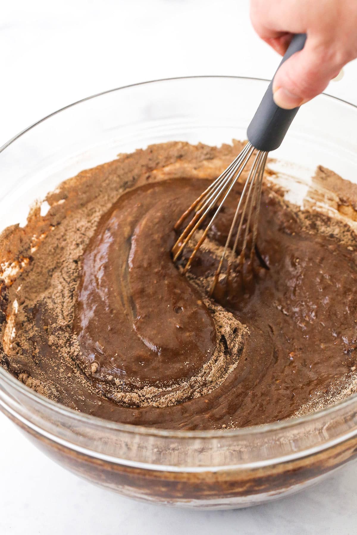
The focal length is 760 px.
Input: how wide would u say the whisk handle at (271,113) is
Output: 25 mm wide.
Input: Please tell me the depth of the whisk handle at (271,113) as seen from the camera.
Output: 522 mm, roughly.
